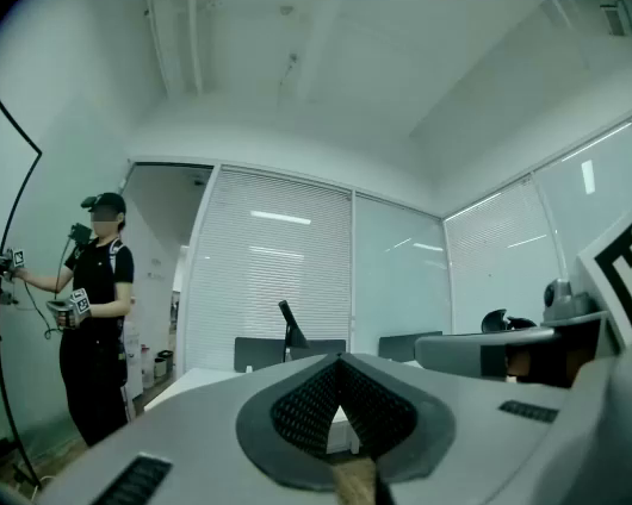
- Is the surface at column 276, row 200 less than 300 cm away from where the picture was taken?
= yes
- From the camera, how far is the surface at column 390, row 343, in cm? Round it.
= 131
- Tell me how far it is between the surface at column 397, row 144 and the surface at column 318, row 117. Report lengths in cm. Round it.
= 107
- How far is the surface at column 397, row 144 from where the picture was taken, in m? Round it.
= 2.07
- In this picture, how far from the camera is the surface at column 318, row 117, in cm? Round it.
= 182
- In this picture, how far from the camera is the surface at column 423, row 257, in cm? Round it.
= 169
